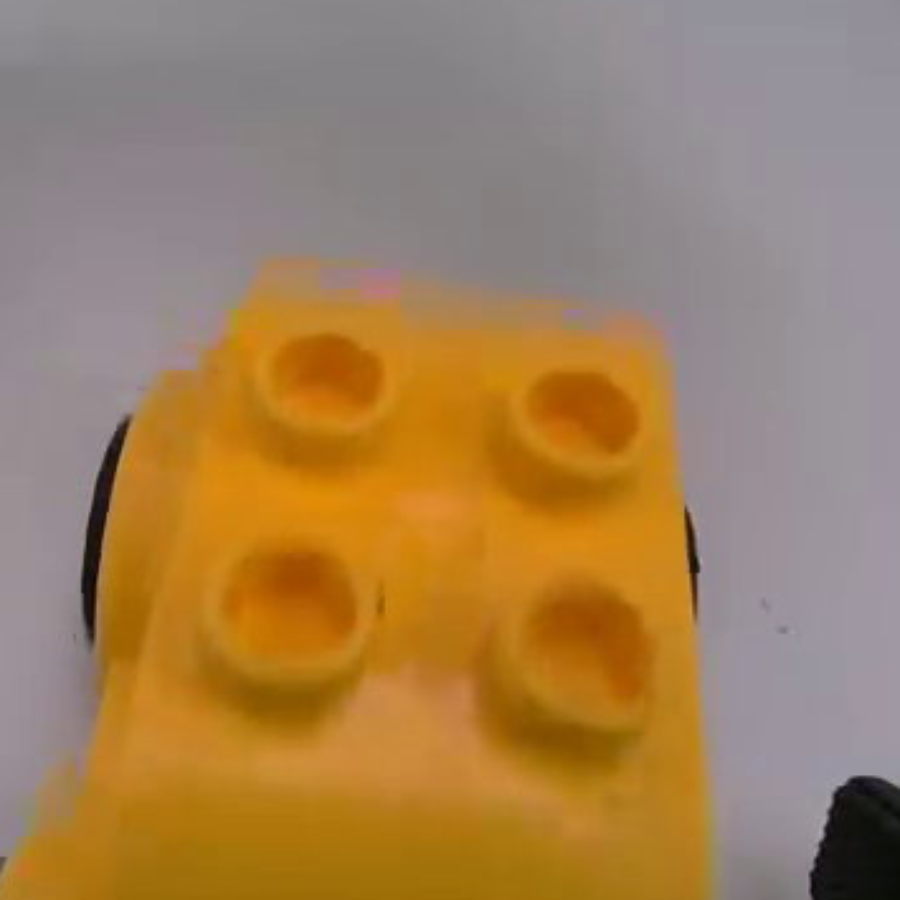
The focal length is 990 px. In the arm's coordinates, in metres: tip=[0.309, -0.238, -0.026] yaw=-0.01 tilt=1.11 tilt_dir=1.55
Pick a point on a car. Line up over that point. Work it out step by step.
Car: at (422, 878)
Spot straight below the gripper: (346, 840)
Gap right in the image ≈ 0.003 m
Gap up in the image ≈ -0.013 m
Image right, in the arm's axes = (cos(yaw), sin(yaw)) = (cos(-0.01), sin(-0.01)) = (1.000, -0.010)
Image up, in the arm's axes = (-sin(yaw), cos(yaw)) = (0.010, 1.000)
Move = gap right × image right + gap up × image up = 0.003 × (1.000, -0.010) + (-0.013) × (0.010, 1.000) = (0.003, -0.013) m
Target = tip + move = (0.309, -0.238) + (0.003, -0.013) = (0.312, -0.251) m
Length of the move = √(0.003² + (-0.013)²) = 0.013 m
Lined up before moving (within 0.02 m)? 0.013 < 0.02, so yes
